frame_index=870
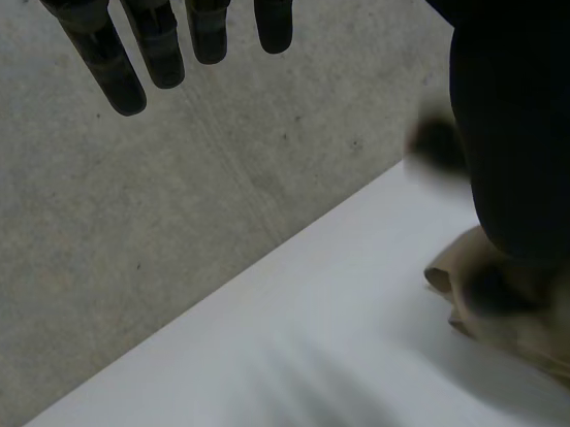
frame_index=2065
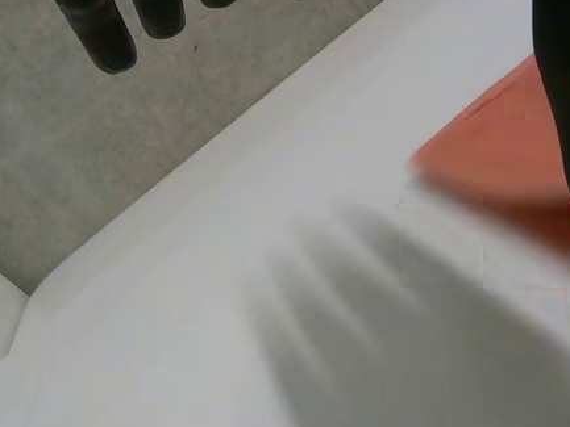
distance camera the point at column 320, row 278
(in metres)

0.280 m

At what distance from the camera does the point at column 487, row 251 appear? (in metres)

0.218 m

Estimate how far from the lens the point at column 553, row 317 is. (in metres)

0.178 m

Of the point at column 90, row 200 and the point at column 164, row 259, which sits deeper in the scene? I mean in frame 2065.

The point at column 90, row 200

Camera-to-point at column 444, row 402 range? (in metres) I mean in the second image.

0.182 m

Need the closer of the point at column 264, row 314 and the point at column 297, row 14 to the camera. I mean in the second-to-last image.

The point at column 264, row 314

